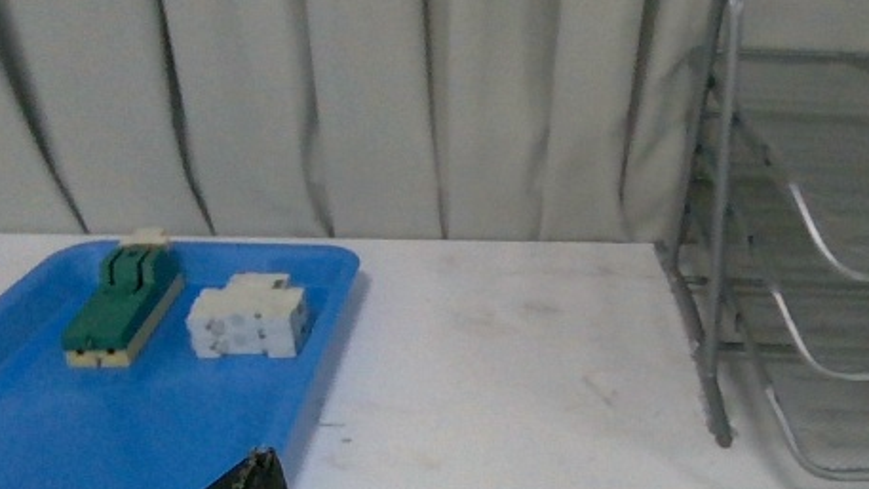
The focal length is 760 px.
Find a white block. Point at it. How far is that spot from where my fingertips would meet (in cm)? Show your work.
Where the fingertips would meet: at (575, 460), depth: about 10.2 cm
White block: at (244, 320), depth: about 56.5 cm
Ahead = object depth - fingertip depth = 56.5 - 10.2 = 46.3 cm
Right of the fingertips: about -20.6 cm
Down from the fingertips: about -0.6 cm
Total distance = sqrt(ahead^2 + right^2 + down^2) = sqrt(46.3^2 + (-20.6)^2 + (-0.6)^2) = 50.7 cm
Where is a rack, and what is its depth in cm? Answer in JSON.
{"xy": [723, 215], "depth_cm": 50.7}
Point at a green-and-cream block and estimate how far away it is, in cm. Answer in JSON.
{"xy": [118, 305], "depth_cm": 58.5}
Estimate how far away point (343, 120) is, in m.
0.674
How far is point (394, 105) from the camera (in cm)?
66.5
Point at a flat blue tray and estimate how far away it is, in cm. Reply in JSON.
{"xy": [14, 421], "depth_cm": 51.7}
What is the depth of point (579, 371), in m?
0.574
